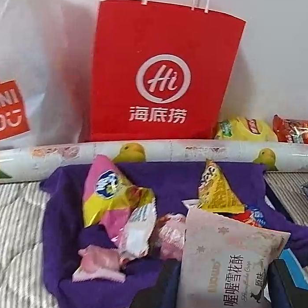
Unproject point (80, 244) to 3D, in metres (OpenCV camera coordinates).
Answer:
(-0.099, 0.109, 0.323)

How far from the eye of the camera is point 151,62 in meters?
0.399

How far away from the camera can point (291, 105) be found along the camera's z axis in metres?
0.609

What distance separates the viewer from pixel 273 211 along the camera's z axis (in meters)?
0.386

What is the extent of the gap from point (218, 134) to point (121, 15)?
29.1 cm

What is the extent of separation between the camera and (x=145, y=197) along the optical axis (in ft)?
1.203

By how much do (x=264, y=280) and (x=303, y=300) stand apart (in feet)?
0.084

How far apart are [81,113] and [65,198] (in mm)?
180

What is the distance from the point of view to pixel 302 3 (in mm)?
450

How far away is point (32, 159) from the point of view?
0.392 m

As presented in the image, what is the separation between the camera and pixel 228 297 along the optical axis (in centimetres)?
9.1

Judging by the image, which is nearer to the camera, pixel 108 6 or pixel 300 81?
pixel 108 6

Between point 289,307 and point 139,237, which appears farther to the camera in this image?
point 139,237

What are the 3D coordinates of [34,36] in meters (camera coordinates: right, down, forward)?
(-0.171, -0.161, 0.319)

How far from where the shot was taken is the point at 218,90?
0.443 m

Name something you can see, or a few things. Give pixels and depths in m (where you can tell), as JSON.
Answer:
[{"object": "patterned roll", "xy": [158, 153], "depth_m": 0.430}, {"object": "white Miniso plastic bag", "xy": [4, 68]}, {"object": "yellow triangular bag", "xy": [218, 193], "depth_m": 0.364}, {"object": "pale pink snack packet", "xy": [229, 288], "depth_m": 0.093}, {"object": "red paper bag", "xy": [163, 68], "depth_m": 0.407}, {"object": "purple towel", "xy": [71, 288], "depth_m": 0.239}]

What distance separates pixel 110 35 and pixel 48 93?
0.121 metres

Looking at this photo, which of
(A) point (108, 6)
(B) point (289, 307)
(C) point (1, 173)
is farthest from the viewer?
(C) point (1, 173)
